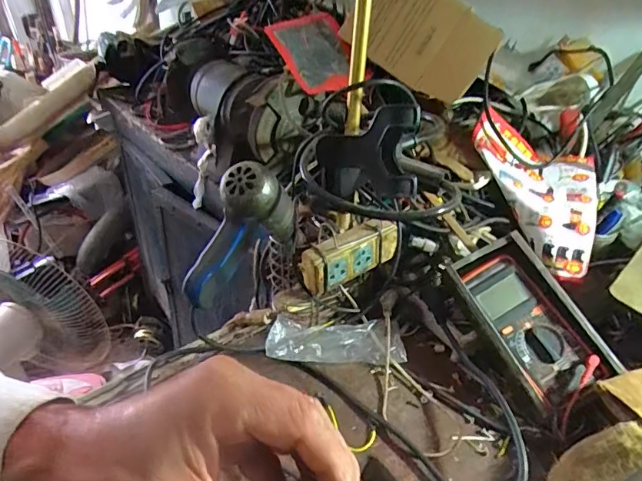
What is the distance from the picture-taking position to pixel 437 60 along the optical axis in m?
0.694

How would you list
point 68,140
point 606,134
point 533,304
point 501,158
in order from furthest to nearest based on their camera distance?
1. point 68,140
2. point 606,134
3. point 501,158
4. point 533,304

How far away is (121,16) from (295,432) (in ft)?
3.298

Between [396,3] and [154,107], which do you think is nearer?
[396,3]

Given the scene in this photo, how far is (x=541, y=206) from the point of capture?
0.690m

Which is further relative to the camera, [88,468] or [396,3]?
[396,3]

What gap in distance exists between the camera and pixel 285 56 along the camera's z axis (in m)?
0.731

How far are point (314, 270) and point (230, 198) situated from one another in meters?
0.146

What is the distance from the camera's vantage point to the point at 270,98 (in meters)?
0.705

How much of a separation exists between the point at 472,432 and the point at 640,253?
33.3cm

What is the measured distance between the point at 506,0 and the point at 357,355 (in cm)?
78.9

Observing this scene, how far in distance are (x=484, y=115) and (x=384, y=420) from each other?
53.9cm

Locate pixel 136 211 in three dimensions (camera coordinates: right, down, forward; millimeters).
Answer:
(-559, -87, 1361)

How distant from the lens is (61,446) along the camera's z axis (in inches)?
8.05

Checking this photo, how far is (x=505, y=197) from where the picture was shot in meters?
0.713

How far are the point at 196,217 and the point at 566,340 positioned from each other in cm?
71.3

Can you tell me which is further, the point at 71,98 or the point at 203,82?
the point at 71,98

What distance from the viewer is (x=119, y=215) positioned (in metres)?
1.531

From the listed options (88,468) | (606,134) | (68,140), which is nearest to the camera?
(88,468)

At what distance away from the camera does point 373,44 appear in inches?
27.40

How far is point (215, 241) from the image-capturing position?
462 mm

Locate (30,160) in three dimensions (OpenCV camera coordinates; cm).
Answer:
(-97.0, -26.8, 149.0)

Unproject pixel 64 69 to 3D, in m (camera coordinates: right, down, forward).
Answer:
(-0.746, -0.498, 1.303)
